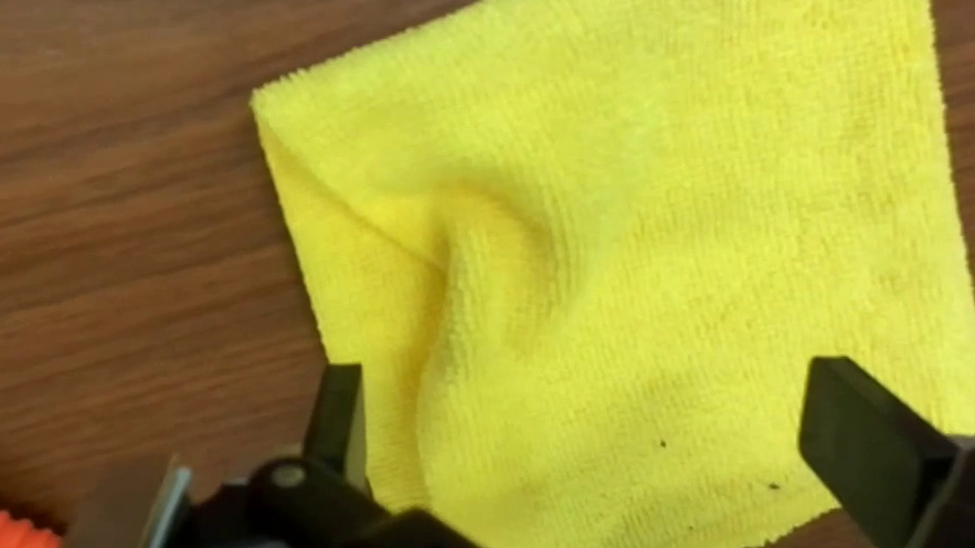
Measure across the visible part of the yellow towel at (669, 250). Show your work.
Physical size ≈ 15.4 cm
Opposite edges: (334, 360), (947, 159)
Apparent size = √((947 - 334)² + (360 - 159)²) = 645 px
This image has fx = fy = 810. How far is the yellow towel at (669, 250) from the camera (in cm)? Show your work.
Depth = focal length × physical size / apparent size = 810 × 15.4 / 645 = 19.3 cm
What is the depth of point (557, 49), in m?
0.171
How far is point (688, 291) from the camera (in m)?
0.194
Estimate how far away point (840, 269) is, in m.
0.195
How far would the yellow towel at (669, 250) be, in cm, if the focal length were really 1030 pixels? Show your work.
Depth = focal length × physical size / apparent size = 1030 × 15.4 / 645 = 24.6 cm
